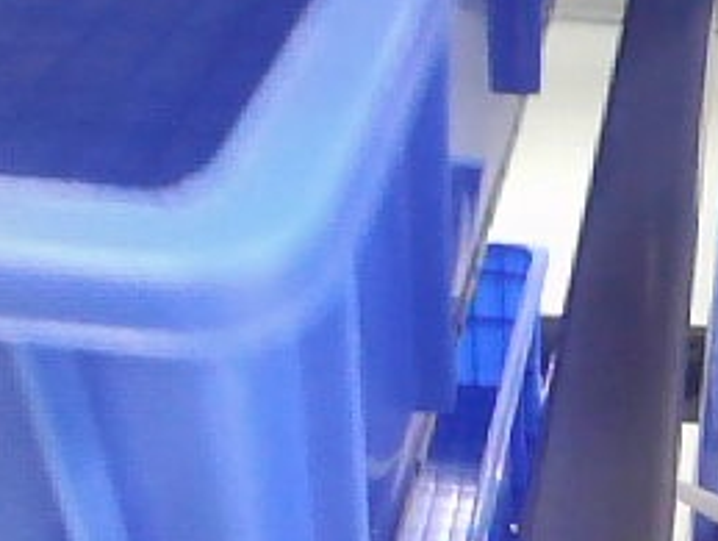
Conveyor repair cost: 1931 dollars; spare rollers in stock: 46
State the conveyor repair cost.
1931 dollars
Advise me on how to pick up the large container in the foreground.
Grip it firmly by its rim and keep it level as you lift.
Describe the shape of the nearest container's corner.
The corner is smoothly rounded.
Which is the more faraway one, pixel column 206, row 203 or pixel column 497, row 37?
pixel column 497, row 37
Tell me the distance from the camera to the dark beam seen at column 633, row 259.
43.1 cm
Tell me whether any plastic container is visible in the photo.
Yes, there is.
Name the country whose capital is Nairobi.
Nairobi is the capital of Kenya.
